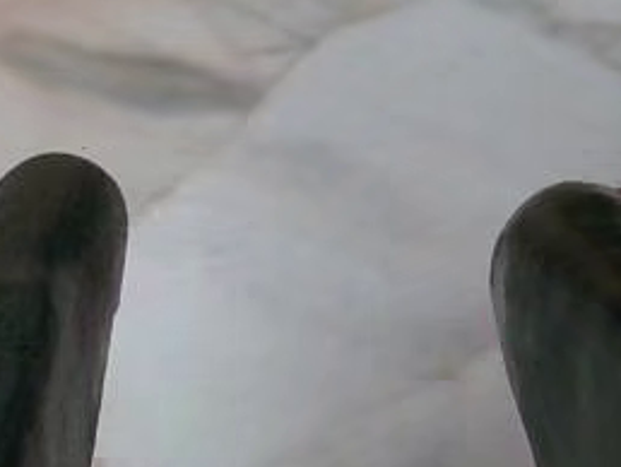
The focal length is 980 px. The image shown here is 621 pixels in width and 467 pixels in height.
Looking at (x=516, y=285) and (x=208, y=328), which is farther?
(x=208, y=328)

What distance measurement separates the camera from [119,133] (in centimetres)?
80.9

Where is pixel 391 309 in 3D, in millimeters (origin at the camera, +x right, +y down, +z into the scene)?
(60, 57, 749)

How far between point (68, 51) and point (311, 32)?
215mm

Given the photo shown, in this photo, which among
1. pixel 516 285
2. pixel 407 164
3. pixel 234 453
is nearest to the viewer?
pixel 516 285

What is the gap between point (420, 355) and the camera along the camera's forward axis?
2.401 ft

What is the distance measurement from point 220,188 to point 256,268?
77 millimetres

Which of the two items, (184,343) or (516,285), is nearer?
(516,285)

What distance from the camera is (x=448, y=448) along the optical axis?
2.294ft

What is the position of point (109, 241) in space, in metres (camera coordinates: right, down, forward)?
(-0.021, 0.001, 0.101)

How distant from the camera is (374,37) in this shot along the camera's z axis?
865 millimetres

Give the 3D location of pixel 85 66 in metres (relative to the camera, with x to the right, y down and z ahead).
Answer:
(-0.196, -0.146, 0.838)

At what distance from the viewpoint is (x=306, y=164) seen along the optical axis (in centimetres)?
80.5

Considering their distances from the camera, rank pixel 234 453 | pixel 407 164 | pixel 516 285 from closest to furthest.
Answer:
1. pixel 516 285
2. pixel 234 453
3. pixel 407 164

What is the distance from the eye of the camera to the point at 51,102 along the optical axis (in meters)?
0.821

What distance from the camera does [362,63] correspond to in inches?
33.52

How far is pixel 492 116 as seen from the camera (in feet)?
2.735

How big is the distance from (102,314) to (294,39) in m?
0.785

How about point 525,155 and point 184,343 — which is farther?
point 525,155

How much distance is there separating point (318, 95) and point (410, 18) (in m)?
0.118

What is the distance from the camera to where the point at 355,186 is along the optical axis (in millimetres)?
798

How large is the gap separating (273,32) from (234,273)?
23.5cm

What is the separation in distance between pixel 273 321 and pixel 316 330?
0.033 metres
